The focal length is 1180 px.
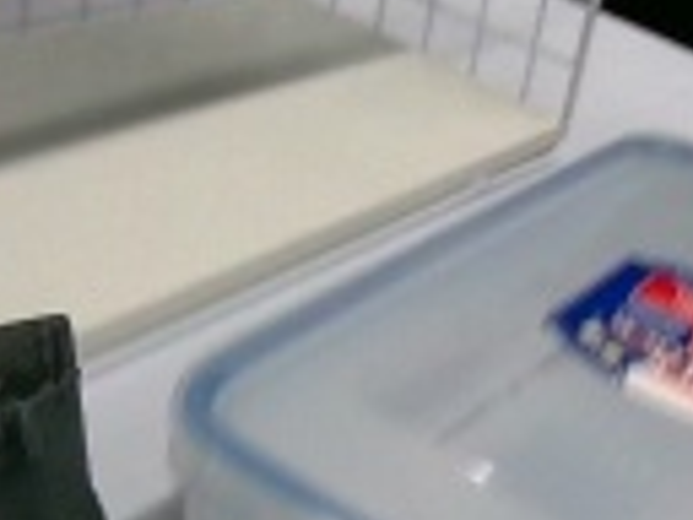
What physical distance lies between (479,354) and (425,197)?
0.178 m

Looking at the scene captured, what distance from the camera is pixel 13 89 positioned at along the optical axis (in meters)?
0.415

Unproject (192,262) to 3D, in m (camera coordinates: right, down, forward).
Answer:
(-0.041, 0.001, 0.343)

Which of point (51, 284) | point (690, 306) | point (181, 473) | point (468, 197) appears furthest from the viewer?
point (468, 197)

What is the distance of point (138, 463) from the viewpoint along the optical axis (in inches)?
11.44

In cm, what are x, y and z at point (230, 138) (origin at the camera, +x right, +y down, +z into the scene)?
(-3.7, -4.0, 40.7)

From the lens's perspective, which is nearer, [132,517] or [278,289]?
[132,517]

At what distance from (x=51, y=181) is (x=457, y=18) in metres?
0.275

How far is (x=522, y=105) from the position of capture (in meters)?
0.465

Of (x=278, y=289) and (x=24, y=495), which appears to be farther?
(x=278, y=289)

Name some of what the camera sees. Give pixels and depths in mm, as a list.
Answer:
- box (603,463): 205 mm

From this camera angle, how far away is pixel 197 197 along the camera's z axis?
0.373 metres

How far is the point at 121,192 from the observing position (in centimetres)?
36.9

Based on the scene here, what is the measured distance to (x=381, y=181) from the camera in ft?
1.307

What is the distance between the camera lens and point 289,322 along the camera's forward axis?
231 millimetres

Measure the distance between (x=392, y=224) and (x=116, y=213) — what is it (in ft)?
0.292

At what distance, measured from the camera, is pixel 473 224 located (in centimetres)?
27.2

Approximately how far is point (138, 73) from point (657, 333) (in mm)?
255
